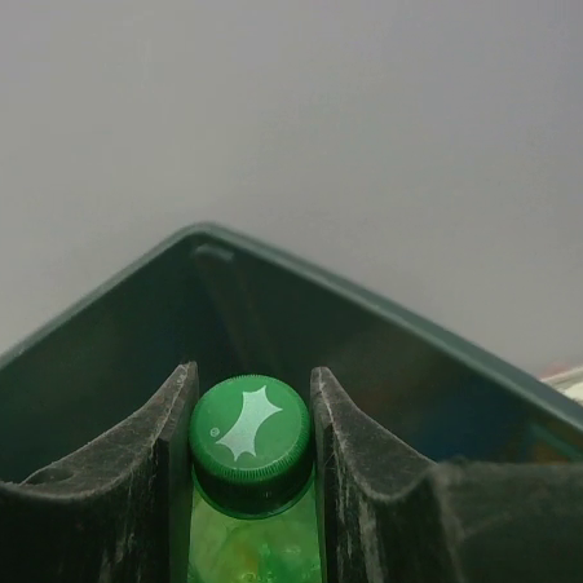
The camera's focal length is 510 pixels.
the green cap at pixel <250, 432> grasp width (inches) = 1.1
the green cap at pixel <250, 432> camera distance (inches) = 4.5
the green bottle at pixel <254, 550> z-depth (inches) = 4.8
